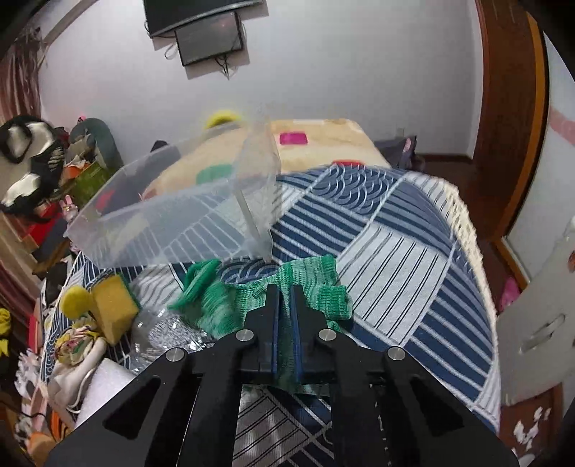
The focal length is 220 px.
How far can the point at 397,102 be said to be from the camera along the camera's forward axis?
1.221m

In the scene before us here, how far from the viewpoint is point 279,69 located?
3.566 ft

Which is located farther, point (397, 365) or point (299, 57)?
point (299, 57)

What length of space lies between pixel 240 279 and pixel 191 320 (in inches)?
2.01

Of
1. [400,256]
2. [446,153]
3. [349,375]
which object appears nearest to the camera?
[349,375]

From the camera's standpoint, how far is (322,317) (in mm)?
89

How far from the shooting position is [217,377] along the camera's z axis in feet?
0.177

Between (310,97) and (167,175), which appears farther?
(310,97)

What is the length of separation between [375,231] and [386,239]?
0.039 feet

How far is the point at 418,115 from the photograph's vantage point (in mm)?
1273

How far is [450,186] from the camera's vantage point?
0.663ft

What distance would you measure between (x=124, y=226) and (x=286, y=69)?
1.410 meters

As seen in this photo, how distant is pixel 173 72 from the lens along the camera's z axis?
1011mm

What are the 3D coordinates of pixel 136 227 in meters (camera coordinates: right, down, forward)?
(-0.121, -0.009, 0.157)

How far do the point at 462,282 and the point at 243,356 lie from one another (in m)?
0.150

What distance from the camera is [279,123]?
731 millimetres

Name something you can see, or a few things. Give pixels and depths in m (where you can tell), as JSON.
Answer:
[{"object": "yellow sponge", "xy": [115, 305], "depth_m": 0.144}, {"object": "green knitted cloth", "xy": [316, 287], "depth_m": 0.125}, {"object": "white pouch", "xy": [72, 371]}, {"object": "clear plastic bin", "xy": [173, 212]}, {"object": "yellow ball", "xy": [74, 298]}, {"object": "blue striped bedspread", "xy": [395, 234], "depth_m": 0.155}]

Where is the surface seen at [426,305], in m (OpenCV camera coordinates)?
(0.092, 0.042, 0.114)
